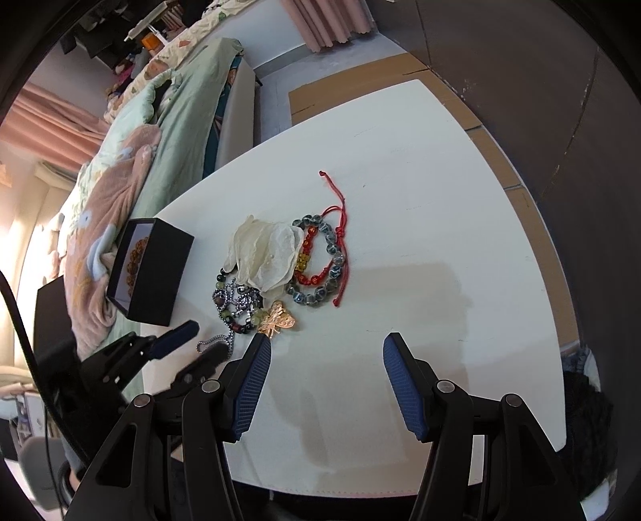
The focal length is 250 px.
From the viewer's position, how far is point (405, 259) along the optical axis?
0.536 ft

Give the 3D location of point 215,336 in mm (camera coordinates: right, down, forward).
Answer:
(-104, 58, 216)

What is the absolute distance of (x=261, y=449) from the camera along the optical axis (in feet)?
0.546

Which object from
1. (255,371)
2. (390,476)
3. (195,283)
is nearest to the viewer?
(255,371)

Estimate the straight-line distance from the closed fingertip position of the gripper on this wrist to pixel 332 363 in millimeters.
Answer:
45

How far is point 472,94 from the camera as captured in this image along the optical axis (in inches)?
21.31

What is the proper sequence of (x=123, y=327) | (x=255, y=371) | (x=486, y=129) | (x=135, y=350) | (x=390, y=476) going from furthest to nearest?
(x=486, y=129)
(x=123, y=327)
(x=135, y=350)
(x=390, y=476)
(x=255, y=371)

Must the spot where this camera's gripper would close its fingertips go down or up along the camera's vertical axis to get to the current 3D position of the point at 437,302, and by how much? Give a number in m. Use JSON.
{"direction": "up", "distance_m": 0.019}

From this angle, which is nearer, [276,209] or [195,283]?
[276,209]

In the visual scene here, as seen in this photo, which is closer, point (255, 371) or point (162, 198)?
point (255, 371)

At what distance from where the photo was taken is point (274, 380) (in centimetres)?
18.1

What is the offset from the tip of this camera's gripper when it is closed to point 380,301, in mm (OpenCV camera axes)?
(37, -19, 35)

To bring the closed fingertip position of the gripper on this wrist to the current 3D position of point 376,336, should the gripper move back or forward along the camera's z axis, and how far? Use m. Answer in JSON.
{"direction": "forward", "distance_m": 0.029}

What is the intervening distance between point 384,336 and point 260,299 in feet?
0.347

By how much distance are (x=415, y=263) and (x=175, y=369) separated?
268 millimetres

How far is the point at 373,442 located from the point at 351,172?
0.694 ft

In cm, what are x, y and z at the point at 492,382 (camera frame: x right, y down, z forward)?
(10.4, 6.7, 11.7)

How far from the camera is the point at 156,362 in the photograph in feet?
0.813

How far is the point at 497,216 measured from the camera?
139mm

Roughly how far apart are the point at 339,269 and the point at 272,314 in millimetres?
66

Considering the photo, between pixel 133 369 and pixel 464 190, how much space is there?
302 millimetres

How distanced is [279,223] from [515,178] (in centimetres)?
70.8

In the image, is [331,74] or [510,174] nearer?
[510,174]

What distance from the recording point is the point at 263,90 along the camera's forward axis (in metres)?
1.149

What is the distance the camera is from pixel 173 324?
248mm

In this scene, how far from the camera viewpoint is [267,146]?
0.258 meters

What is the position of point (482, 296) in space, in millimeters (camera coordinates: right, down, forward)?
(101, 13, 134)
